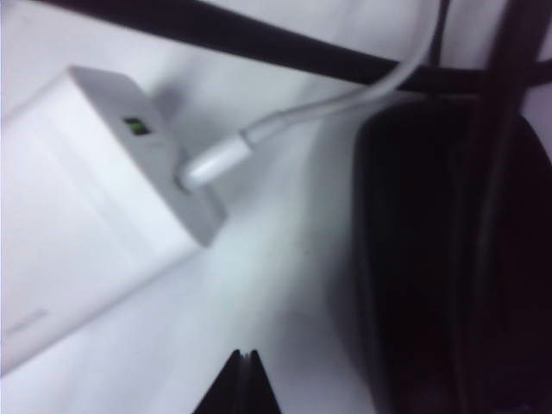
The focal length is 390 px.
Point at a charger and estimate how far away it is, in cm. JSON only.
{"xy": [87, 198], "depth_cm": 8.1}
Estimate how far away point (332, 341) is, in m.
0.14
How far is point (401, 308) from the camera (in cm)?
10.4
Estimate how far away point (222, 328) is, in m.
0.13
